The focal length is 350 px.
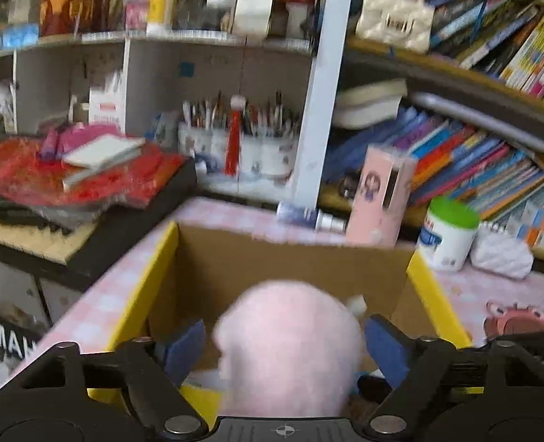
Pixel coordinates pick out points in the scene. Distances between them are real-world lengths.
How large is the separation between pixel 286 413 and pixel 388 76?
24.53 inches

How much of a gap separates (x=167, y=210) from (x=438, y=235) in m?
0.438

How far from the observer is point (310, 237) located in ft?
1.849

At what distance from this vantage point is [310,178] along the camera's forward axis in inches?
23.57

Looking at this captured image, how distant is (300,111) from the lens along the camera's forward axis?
2.633 ft

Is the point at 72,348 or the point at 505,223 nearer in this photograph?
the point at 72,348

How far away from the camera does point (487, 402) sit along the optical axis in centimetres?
5.7

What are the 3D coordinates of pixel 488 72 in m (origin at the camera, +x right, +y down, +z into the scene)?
(0.408, -0.290, 0.533)

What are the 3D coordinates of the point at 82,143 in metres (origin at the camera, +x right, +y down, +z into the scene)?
(-0.376, -0.156, 0.612)

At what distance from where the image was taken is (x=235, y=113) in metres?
0.575

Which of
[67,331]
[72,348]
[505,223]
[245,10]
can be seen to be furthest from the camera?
[505,223]

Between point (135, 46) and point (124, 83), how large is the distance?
84mm

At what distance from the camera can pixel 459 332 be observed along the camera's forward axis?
0.718ft

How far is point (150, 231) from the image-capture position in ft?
1.689

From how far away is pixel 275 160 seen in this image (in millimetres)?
775

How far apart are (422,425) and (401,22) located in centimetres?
57.2

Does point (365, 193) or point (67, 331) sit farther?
point (365, 193)

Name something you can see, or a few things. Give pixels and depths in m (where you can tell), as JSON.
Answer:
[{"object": "cardboard box", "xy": [286, 261], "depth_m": 0.324}, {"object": "pink plush toy", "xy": [291, 345]}]
